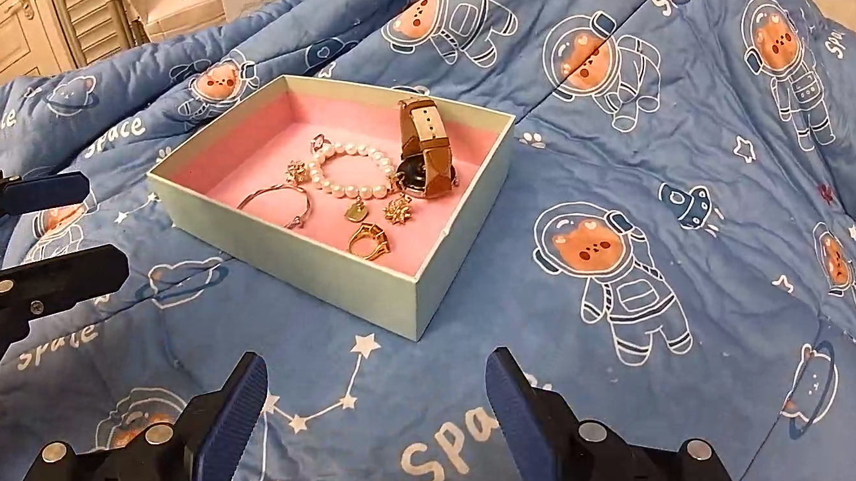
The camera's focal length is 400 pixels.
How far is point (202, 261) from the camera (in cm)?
23.8
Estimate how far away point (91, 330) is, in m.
0.203
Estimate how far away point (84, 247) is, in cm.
24.5
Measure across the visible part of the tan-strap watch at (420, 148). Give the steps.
True span ≈ 6.5 cm
Edges: (412, 99), (430, 199)
Apparent span = sqrt((430 - 412)^2 + (199 - 99)^2) = 102 px
